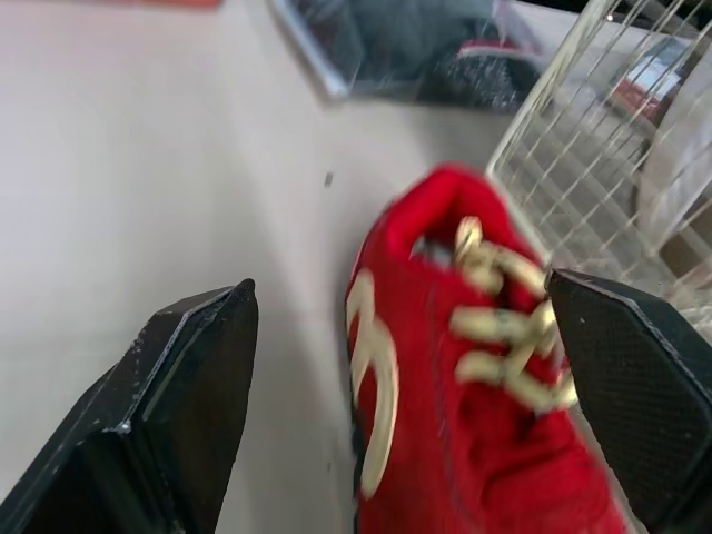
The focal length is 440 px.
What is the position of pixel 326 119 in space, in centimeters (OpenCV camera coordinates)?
(-1.6, -7.8, 24.0)

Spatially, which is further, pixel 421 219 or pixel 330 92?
pixel 330 92

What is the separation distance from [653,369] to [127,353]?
7.9cm

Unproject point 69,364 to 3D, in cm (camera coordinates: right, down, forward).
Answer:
(-8.9, 3.2, 13.3)

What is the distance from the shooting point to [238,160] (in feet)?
0.662

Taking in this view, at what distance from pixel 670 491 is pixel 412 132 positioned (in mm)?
226

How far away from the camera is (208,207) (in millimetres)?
182

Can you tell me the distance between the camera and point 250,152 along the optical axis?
0.207 metres

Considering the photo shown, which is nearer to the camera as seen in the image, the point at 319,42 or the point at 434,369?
the point at 434,369

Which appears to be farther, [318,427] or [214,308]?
[318,427]

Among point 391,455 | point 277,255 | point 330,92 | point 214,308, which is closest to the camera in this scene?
point 214,308

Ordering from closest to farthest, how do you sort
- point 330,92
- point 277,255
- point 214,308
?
point 214,308
point 277,255
point 330,92

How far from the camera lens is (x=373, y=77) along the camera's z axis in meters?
0.265

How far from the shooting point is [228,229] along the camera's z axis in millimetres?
180

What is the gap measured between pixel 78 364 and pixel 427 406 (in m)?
0.107

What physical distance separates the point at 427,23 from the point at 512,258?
0.239m

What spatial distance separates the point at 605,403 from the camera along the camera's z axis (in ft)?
0.255

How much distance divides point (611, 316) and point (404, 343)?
0.067 metres

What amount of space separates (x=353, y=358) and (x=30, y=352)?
3.98 inches

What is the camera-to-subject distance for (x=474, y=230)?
0.155 m

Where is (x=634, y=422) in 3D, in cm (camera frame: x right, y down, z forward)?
(4.5, 2.6, 6.9)

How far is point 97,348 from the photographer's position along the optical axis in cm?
13.8

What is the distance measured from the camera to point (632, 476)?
0.230ft
